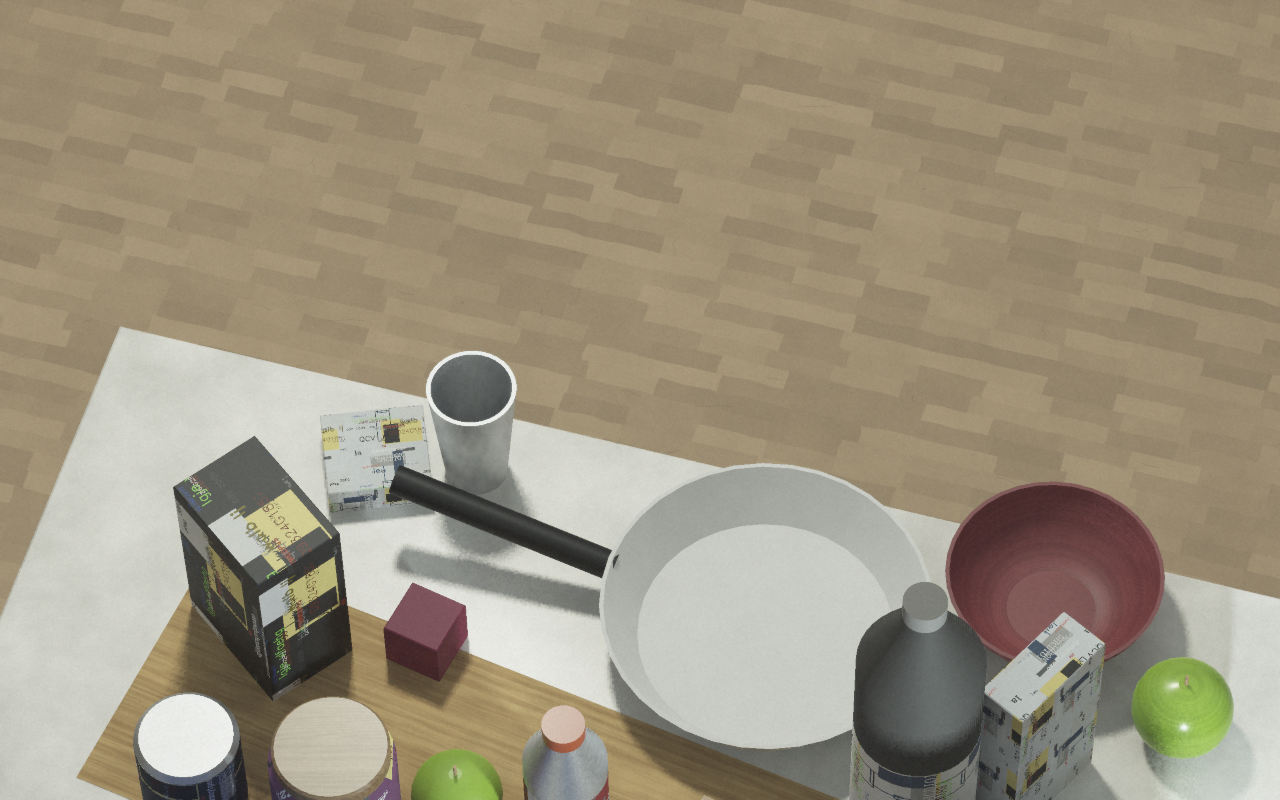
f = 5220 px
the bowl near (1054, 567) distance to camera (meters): 3.81
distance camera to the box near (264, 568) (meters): 3.63
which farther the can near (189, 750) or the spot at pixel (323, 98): spot at pixel (323, 98)
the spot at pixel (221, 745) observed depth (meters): 3.61
